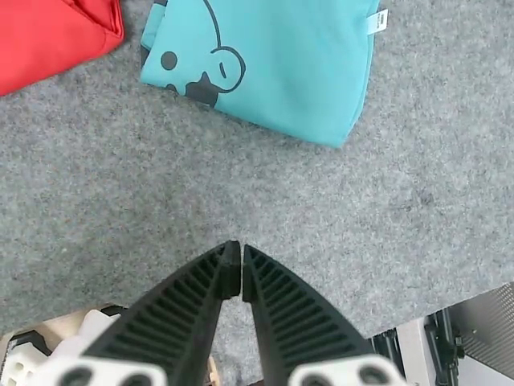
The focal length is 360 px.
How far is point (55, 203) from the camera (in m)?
0.233
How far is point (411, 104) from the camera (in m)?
0.300
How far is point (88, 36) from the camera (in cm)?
22.8
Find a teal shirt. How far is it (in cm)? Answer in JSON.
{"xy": [273, 56], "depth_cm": 23.9}
